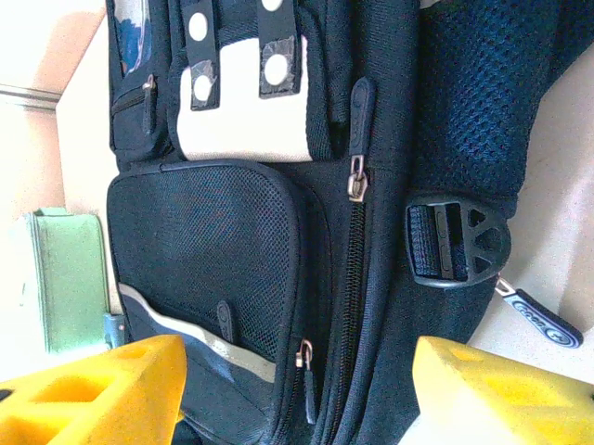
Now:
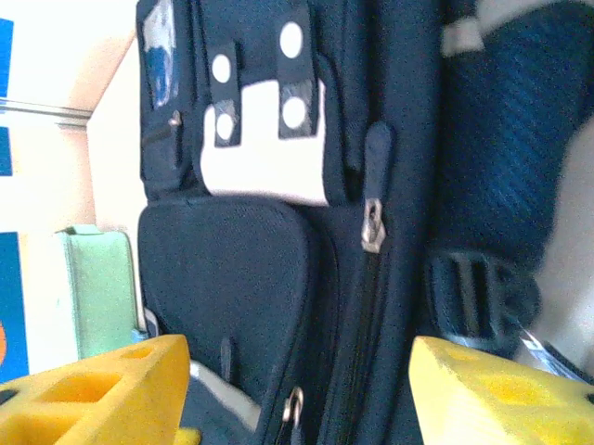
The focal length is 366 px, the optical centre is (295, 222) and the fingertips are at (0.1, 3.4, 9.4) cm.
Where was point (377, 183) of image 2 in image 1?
[360, 135]
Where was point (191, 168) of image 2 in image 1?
[166, 132]
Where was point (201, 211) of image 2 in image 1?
[178, 177]
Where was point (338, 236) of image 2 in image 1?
[323, 190]
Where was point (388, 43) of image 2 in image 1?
out of view
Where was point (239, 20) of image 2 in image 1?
out of view
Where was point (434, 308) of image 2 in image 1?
[412, 252]
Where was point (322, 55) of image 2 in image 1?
[305, 9]
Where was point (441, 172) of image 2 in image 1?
[419, 123]
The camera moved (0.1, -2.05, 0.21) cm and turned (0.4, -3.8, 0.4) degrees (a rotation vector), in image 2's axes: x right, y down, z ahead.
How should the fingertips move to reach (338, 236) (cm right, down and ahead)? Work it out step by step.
In image 1: (323, 190)
Lens distortion: small
Corrected for the turn = (323, 190) rotated by (-0.4, 3.8, -0.4) degrees = (347, 192)
Parallax in y = 192 - 236 = -44 px
Pixels from centre = 192 - 222 = -30 px
Depth = (focal length * move down - pixels from centre * move ahead) / parallax = (366 * (-2.05) - (-30) * 0.21) / (-44) = (-750.3 - (-6.3)) / (-44) = -744 / (-44) = 16.9 cm
Right of the camera = (x - centre x) * depth / focal length = (338 - 295) * 16.9 / 366 = 2.0 cm
Down from the camera = (y - centre y) * depth / focal length = (236 - 222) * 16.9 / 366 = 0.6 cm
Offset = (right, down, depth) - fingertips = (2.0, 0.6, 16.9) - (0.1, 3.4, 9.4) = (1.9, -2.8, 7.5) cm
If I closed now, would that point be between the fingertips? no
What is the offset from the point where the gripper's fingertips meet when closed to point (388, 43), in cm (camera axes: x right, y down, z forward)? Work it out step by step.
In image 1: out of view, so can't triangulate
Estimated depth: about 14.3 cm
Right of the camera = (x - centre x) * depth / focal length = (388 - 295) * 14.3 / 366 = 3.6 cm
Down from the camera = (y - centre y) * depth / focal length = (43 - 222) * 14.3 / 366 = -7.0 cm
Offset = (right, down, depth) - fingertips = (3.6, -7.0, 14.3) - (0.1, 3.4, 9.4) = (3.5, -10.4, 4.9) cm
If I closed now, would that point be between the fingertips? no
